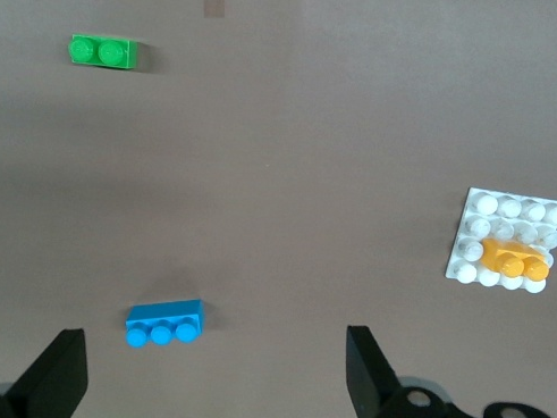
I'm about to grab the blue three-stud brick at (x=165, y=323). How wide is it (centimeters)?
approx. 6 cm
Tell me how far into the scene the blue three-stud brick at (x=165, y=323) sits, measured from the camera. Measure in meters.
approx. 0.56 m
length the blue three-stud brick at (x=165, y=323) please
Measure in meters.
approx. 0.10 m
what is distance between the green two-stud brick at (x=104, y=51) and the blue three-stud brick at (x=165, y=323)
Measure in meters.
approx. 0.34 m
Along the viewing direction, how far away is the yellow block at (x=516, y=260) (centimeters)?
approx. 54 cm
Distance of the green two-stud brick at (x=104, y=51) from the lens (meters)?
approx. 0.47 m
